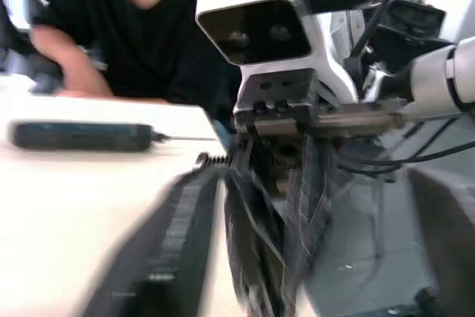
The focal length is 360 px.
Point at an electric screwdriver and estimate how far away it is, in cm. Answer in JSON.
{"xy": [29, 135], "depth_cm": 45.1}
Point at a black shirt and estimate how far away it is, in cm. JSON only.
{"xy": [159, 55], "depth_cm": 88.1}
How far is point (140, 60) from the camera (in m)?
0.897
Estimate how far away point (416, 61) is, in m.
0.342
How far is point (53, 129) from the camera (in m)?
0.465
